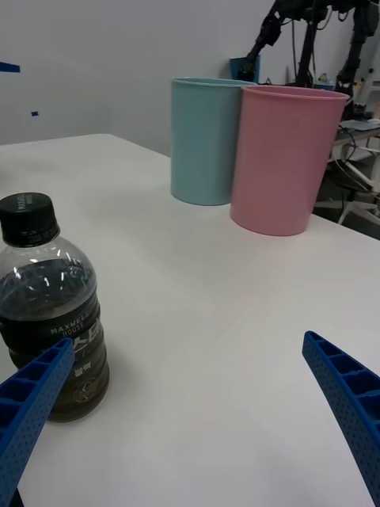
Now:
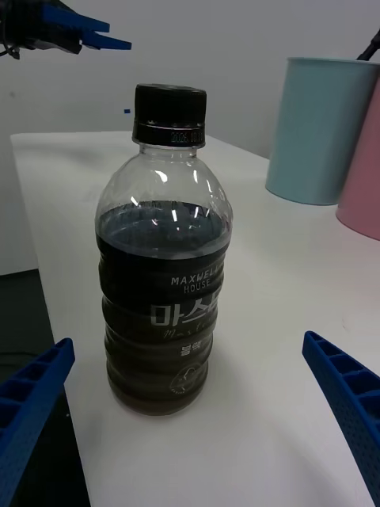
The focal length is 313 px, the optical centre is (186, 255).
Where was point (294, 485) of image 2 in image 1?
[173, 446]
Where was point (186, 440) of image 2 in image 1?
[94, 434]
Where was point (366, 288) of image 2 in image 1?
[244, 281]
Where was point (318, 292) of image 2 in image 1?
[206, 291]
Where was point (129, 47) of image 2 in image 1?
[18, 70]
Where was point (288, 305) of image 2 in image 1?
[180, 307]
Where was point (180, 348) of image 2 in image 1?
[73, 371]
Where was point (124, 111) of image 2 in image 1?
[32, 114]
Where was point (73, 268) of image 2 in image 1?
out of view
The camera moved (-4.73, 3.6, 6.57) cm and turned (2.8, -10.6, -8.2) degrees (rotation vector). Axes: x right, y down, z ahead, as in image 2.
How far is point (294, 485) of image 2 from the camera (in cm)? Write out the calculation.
Same point in image 1: (173, 446)
Lens distortion: too large to triangulate
Depth by eye ≈ 16.6 cm
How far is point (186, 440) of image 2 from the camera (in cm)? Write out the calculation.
Same point in image 1: (94, 434)
Lens distortion: small
Without the rotation = (94, 434) rotated by (-2.8, 10.6, 8.2) degrees = (128, 436)
Disparity in x = 128 - 186 = -58 px
Pixels from centre = 128 - 186 = -58 px
Depth = (focal length * move right - pixels from centre * move ahead) / disparity = (313 * (-4.73) - (-58) * 6.57) / (-58) = (-1480.49 - (-381.06)) / (-58) = -1099.43 / (-58) = 19.0 cm
